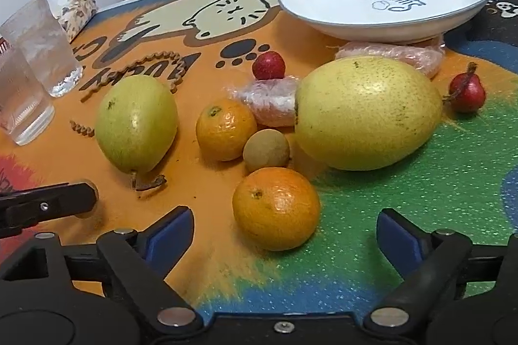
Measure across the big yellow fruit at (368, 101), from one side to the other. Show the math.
Real size ≈ 5.7 cm
Opposite edges: (368, 56), (368, 170)
Apparent size = 170 - 56 = 114 px
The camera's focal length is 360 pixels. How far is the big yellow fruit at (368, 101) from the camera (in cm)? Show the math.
Depth = focal length · real size / apparent size = 360 · 5.7 / 114 = 18.0 cm
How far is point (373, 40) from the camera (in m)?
0.254
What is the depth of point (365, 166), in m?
0.180
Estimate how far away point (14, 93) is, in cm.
33.1
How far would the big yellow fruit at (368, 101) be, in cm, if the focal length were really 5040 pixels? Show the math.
Depth = focal length · real size / apparent size = 5040 · 5.7 / 114 = 252.0 cm
